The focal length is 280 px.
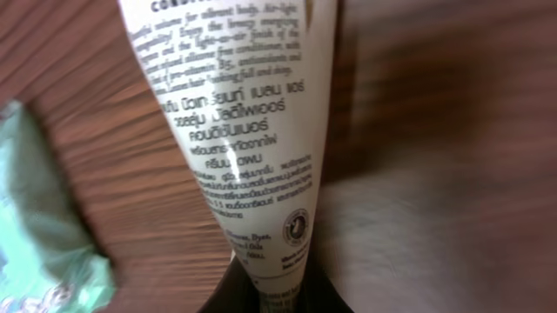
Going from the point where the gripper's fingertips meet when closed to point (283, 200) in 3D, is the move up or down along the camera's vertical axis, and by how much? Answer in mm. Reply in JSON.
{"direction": "up", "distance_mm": 25}

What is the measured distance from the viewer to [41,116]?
0.147m

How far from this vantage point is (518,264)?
0.331 feet

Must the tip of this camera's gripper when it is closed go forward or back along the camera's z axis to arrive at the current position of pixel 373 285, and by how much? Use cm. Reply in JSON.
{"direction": "forward", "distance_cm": 2.8}

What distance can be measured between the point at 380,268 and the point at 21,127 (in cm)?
18.1

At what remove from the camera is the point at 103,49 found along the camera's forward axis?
0.121 m

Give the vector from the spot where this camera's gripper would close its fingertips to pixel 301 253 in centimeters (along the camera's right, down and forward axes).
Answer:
(0.6, -1.2, -2.8)

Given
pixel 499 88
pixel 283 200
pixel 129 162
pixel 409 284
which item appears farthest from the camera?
pixel 129 162

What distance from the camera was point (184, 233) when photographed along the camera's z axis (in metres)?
0.145

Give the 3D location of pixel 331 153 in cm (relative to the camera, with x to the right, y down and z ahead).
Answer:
(2.1, -0.1, 10.7)

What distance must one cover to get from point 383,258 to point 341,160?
0.047 m

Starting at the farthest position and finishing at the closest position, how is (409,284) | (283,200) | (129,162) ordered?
(129,162), (409,284), (283,200)

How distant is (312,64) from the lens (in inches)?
2.49

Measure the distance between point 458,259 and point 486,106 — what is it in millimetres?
59

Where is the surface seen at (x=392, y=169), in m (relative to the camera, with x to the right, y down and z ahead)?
(0.043, 0.005, 0.102)

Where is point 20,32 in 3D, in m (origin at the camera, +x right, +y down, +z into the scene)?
(-0.119, -0.057, 0.131)

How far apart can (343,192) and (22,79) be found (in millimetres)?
167

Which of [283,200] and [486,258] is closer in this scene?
[283,200]

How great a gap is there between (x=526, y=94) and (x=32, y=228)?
8.23 inches

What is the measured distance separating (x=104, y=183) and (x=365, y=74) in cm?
14.1

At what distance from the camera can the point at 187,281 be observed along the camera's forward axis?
0.158 metres

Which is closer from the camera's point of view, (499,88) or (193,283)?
(499,88)

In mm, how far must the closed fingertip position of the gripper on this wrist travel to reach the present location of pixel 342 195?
37

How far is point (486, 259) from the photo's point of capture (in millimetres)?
104

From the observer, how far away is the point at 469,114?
0.089 meters

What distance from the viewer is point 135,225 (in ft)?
0.508
